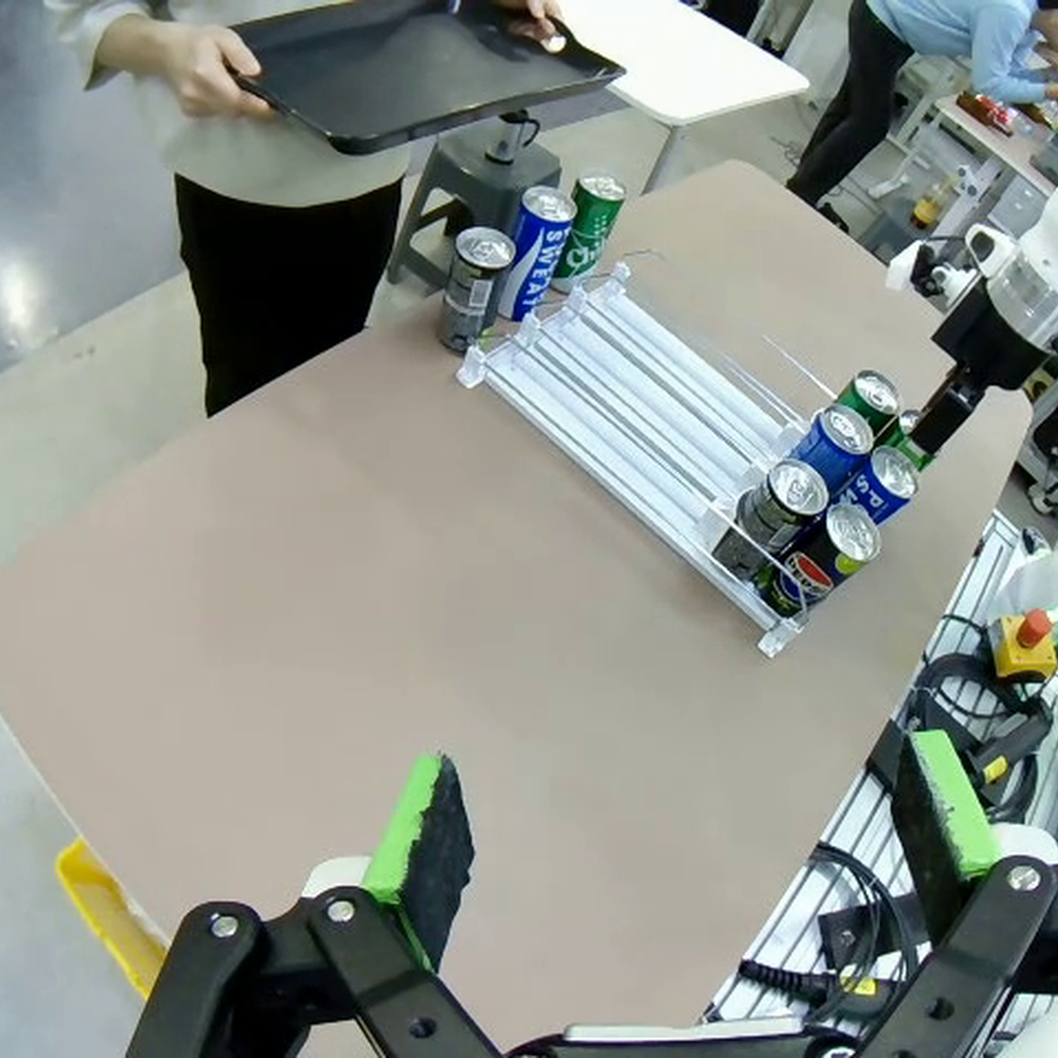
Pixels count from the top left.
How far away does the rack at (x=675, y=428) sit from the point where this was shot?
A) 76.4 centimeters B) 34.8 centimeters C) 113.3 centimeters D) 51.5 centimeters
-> A
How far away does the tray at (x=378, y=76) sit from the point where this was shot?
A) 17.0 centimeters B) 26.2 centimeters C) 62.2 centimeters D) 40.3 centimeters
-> C
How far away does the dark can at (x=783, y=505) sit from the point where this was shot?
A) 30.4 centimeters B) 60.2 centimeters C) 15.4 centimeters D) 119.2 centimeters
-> B
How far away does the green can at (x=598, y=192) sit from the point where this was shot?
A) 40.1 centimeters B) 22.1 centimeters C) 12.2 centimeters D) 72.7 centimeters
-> D
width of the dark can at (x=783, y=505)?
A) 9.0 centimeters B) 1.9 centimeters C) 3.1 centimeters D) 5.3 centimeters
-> D
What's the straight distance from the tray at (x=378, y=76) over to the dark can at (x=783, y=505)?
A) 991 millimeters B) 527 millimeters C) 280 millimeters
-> B
